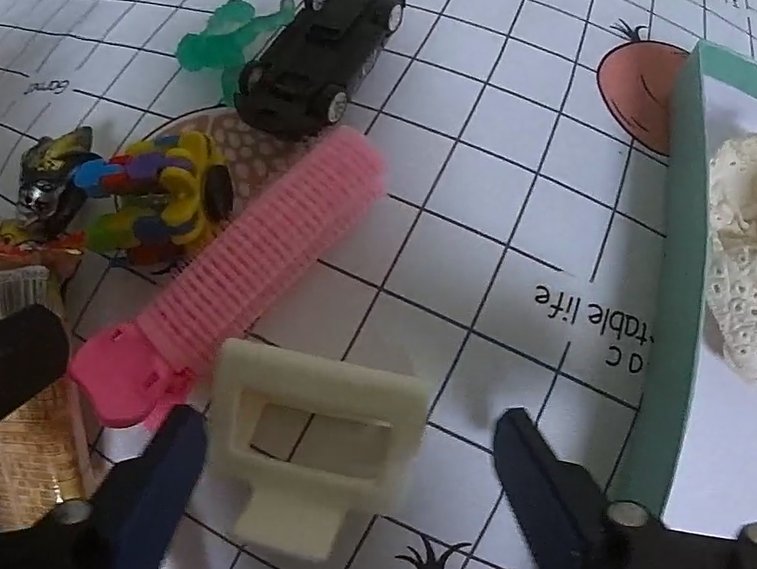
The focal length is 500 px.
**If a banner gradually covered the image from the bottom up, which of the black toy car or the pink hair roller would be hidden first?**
The pink hair roller

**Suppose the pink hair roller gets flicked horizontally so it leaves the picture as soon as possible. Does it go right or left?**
Left

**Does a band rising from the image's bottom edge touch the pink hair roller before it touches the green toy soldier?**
Yes

